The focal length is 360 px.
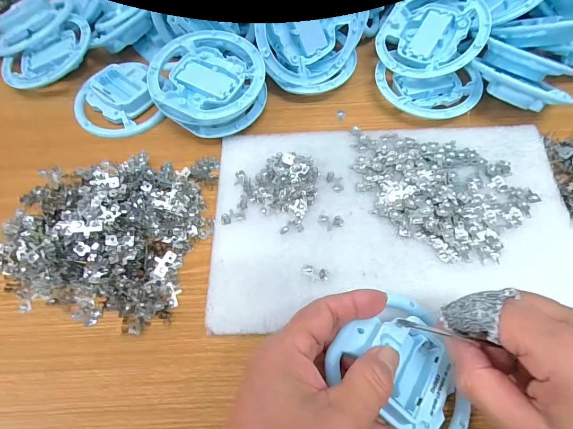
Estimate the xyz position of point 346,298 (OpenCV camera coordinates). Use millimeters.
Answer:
(39, 54, 230)

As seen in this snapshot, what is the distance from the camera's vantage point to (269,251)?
29.4 centimetres

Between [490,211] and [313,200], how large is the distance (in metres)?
0.151

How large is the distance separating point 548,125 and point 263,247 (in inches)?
12.60

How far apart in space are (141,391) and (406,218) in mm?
245

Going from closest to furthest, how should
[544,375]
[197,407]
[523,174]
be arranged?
[544,375], [197,407], [523,174]

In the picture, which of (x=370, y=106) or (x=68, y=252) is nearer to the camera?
(x=68, y=252)

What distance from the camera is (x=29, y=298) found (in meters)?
0.291

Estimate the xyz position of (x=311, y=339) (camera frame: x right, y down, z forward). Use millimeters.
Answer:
(14, 72, 204)

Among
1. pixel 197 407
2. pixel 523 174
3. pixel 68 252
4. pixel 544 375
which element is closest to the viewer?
pixel 544 375

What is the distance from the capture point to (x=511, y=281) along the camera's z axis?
0.277 meters

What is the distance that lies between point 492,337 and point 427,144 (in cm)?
20.9

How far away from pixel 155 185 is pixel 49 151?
0.434 ft

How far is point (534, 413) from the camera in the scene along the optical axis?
0.169m

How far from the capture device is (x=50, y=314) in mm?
286

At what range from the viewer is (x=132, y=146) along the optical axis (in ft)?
1.191

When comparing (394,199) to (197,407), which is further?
(394,199)

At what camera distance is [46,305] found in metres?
0.288

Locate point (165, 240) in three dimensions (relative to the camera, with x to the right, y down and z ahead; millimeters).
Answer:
(-102, 22, 301)

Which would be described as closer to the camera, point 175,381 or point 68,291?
point 175,381

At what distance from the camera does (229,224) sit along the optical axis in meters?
0.306

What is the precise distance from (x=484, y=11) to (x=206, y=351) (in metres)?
0.402

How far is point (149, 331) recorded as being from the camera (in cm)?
27.4
